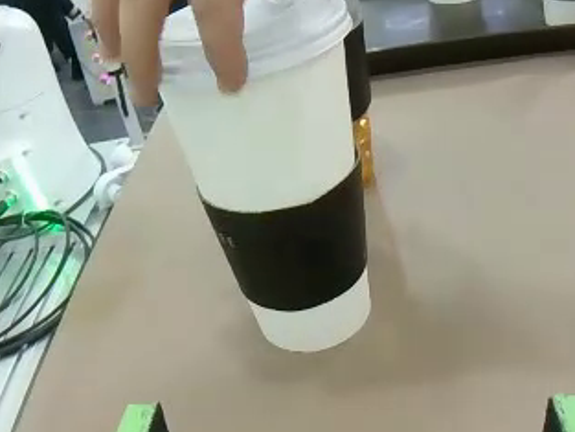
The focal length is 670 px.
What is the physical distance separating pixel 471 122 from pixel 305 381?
0.271 m

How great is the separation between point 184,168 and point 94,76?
2.832 m

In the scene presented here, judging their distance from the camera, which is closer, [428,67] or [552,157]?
[552,157]

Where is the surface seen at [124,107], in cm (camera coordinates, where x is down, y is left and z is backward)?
(-43.7, 66.8, -263.2)

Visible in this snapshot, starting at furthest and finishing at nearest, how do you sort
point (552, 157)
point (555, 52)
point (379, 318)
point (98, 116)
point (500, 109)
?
point (98, 116) → point (555, 52) → point (500, 109) → point (552, 157) → point (379, 318)

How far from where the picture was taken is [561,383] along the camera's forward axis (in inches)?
10.76

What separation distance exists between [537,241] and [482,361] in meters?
0.097

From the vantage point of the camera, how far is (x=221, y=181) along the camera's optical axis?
273 millimetres

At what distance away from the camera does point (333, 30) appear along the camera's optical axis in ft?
0.808

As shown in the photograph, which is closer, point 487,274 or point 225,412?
point 225,412

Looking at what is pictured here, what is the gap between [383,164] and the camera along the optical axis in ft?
1.533

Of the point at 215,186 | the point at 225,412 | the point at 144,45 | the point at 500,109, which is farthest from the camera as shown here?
the point at 500,109

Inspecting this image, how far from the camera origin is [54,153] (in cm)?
79.2

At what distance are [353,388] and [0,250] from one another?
617 millimetres

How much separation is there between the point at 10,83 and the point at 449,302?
1.989 feet

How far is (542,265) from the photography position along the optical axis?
1.119ft

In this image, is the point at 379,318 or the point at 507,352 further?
the point at 379,318

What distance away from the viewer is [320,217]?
28.4 centimetres

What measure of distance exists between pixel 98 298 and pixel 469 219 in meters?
0.235

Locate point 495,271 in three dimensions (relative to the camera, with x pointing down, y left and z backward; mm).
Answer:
(30, -112, -347)

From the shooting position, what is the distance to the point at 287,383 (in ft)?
1.036

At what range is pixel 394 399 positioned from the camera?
11.48 inches

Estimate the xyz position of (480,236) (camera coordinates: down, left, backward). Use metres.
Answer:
(0.012, -0.112, -0.376)
